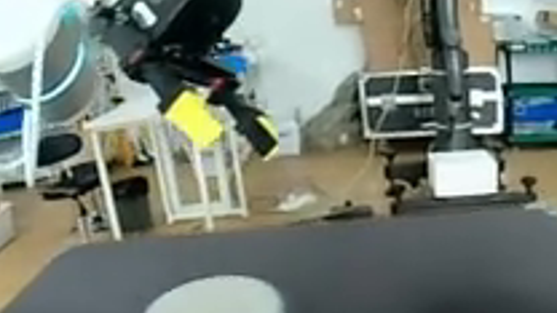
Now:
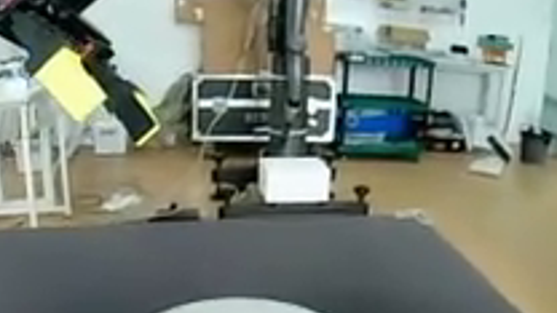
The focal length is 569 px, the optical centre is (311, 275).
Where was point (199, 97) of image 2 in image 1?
[367, 95]
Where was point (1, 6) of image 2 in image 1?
[131, 60]
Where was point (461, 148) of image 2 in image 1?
out of view
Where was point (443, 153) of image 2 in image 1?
out of view
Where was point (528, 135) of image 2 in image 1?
out of view
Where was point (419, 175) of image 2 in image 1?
out of view
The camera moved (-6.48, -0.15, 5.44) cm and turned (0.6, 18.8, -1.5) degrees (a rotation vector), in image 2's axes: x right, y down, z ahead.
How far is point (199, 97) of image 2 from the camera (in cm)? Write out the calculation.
In image 1: (367, 95)
Lens distortion: too large to triangulate
Depth by eye ~ 351.4 cm
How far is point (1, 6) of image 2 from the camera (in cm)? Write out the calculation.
In image 1: (131, 60)
Lens distortion: too large to triangulate
Depth by eye ~ 28.1 cm
